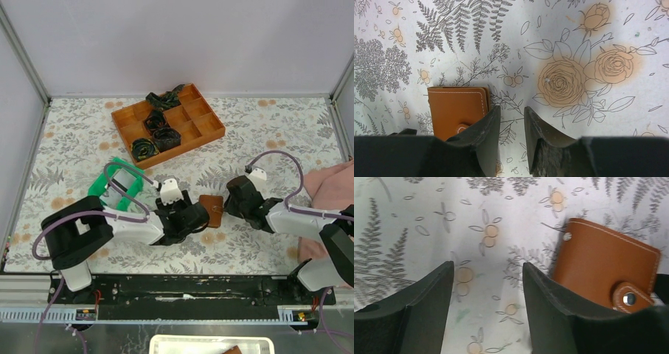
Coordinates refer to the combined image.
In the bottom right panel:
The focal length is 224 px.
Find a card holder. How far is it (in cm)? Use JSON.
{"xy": [602, 262], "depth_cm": 16.1}
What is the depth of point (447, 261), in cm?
15.2
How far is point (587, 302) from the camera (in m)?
0.084
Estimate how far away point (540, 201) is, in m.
0.174
